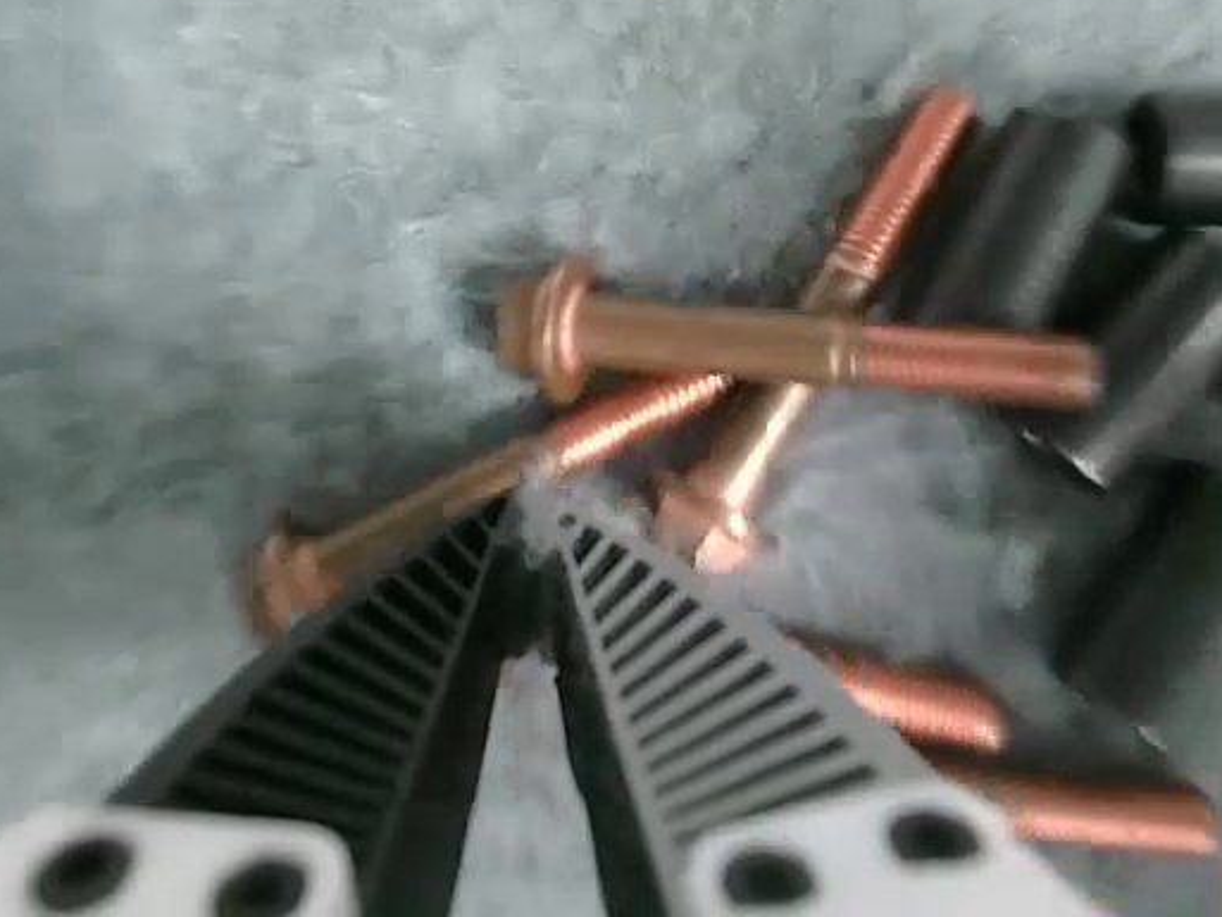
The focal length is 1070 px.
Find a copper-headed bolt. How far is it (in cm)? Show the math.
Pixel: (560, 327)
Endpoints: (498, 327), (1061, 336)
Apparent size = √((1061 - 498)² + (336 - 327)²) = 563 px
Actual size ≈ 7.7 cm
Distance from the camera = focal length · actual size / apparent size = 1070 · 7.7 / 563 = 14.6 cm
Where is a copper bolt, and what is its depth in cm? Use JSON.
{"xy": [1106, 815], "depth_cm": 14.3}
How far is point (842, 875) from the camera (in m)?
0.07
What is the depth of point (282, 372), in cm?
16.7
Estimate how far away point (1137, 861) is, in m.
0.15
